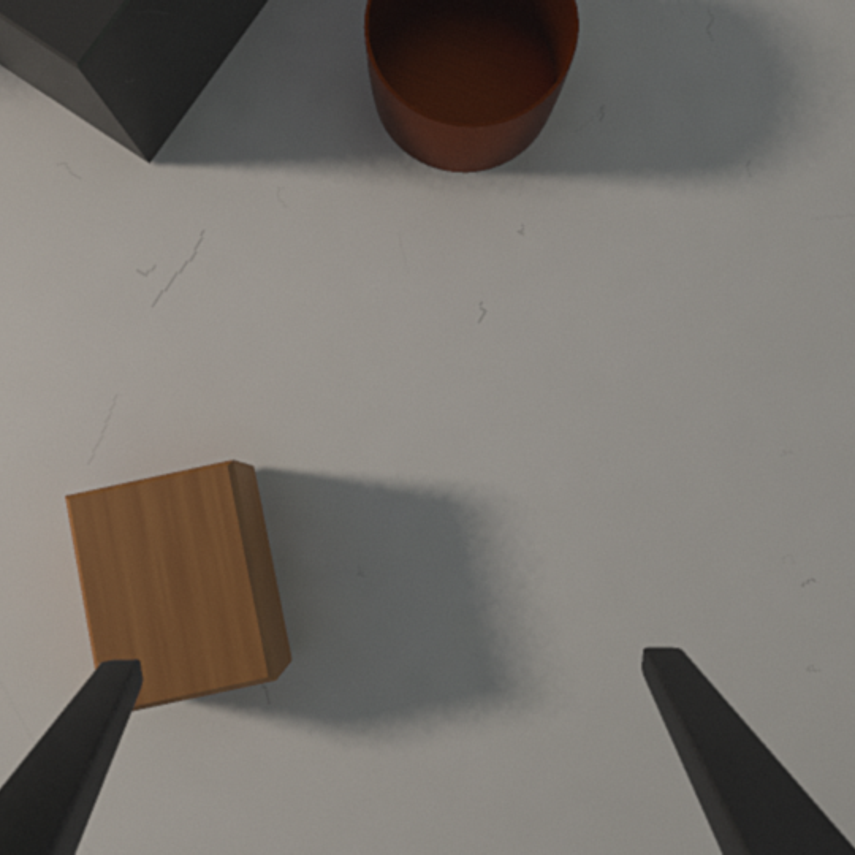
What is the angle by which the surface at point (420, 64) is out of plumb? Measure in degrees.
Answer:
90
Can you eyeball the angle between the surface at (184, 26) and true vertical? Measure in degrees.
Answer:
0
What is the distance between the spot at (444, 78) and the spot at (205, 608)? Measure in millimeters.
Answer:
164
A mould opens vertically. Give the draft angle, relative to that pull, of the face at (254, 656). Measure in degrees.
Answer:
90
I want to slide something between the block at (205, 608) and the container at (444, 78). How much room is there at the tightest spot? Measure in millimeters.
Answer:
100
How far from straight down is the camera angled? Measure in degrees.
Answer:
6
